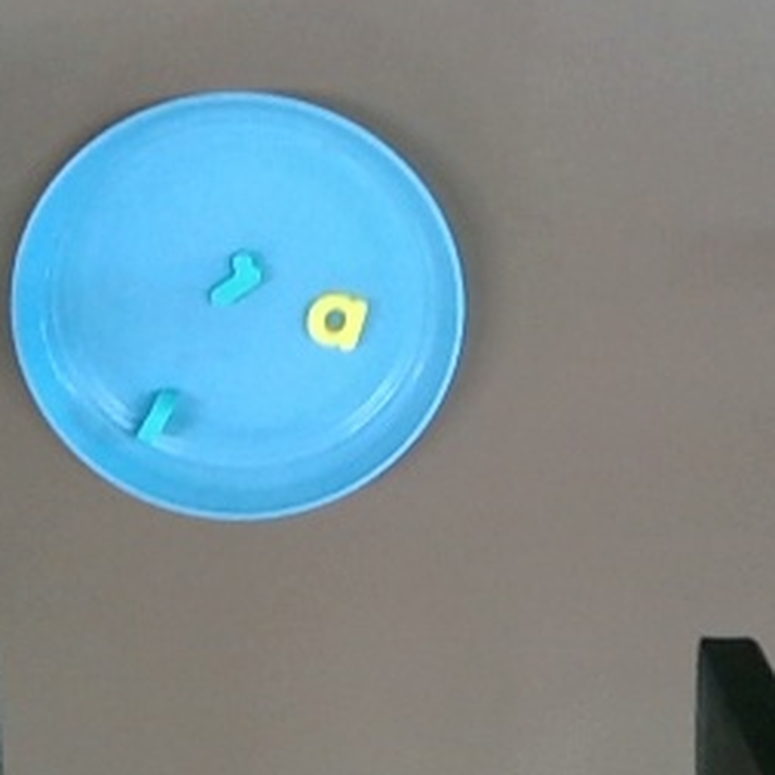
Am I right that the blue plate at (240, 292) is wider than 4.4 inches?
Yes

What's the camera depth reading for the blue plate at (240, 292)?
21.2 inches

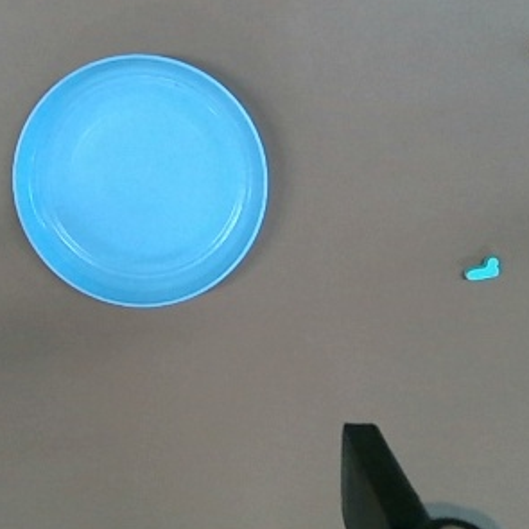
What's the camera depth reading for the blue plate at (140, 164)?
21.6 inches

